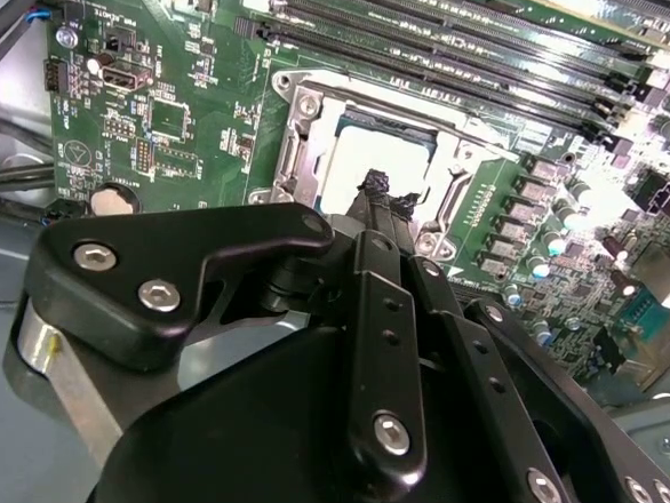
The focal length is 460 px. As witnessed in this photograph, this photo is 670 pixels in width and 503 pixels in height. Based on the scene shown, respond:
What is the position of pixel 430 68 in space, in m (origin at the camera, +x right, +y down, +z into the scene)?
(0.037, -0.072, 0.175)

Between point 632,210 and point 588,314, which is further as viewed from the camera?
point 588,314

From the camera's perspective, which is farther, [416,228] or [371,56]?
[416,228]

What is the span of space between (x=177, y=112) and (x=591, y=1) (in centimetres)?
16.7

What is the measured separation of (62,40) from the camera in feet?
0.588

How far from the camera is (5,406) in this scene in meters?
0.172

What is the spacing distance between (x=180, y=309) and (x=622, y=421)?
218mm

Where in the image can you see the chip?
(373, 160)

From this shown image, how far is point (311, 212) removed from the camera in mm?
118

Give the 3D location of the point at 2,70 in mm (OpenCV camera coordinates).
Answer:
(-150, -82, 203)

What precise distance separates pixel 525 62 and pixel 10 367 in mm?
184

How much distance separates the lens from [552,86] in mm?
175

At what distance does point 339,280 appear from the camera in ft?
0.365

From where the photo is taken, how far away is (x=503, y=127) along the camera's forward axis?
18.7cm

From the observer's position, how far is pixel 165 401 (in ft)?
0.209

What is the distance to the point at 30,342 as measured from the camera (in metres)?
0.075

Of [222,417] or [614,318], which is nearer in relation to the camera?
[222,417]

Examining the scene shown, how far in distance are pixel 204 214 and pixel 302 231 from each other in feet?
0.076
